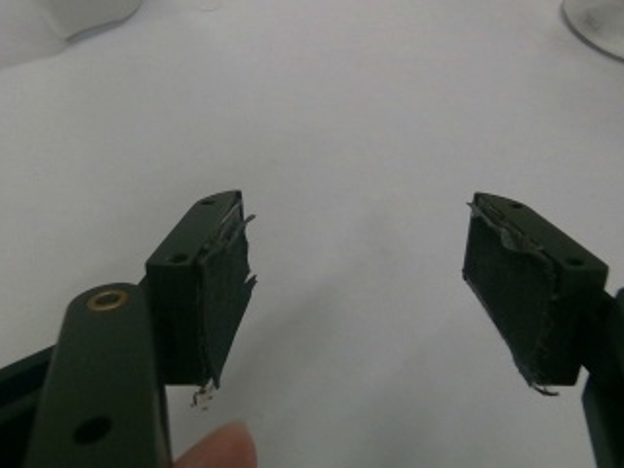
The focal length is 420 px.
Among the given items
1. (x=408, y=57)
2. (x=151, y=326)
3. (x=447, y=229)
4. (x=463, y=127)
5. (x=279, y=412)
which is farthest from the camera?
(x=408, y=57)

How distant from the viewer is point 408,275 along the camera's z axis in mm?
150

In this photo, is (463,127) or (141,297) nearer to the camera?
(141,297)

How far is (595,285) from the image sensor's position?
72mm

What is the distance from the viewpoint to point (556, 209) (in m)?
0.17

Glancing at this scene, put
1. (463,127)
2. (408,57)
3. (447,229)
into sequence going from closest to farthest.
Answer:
1. (447,229)
2. (463,127)
3. (408,57)

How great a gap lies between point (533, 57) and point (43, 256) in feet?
0.82

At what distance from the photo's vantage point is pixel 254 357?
130mm

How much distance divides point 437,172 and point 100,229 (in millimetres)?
133

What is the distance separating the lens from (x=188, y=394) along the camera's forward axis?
0.405ft

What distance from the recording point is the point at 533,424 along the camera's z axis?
12.6 cm

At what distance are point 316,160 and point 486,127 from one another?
85 mm

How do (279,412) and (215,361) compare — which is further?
(279,412)

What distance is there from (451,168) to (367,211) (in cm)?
4.6

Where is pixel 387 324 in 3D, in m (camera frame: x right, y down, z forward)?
(0.025, 0.030, 0.140)

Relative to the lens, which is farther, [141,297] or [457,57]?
[457,57]

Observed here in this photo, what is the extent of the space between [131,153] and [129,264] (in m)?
0.05

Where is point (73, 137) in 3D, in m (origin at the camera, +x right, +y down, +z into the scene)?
(-0.095, -0.039, 0.171)

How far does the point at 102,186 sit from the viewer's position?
0.524ft

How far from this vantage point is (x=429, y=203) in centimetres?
16.8

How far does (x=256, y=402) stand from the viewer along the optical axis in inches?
4.86

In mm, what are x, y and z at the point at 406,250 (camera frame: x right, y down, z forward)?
(35, 6, 156)
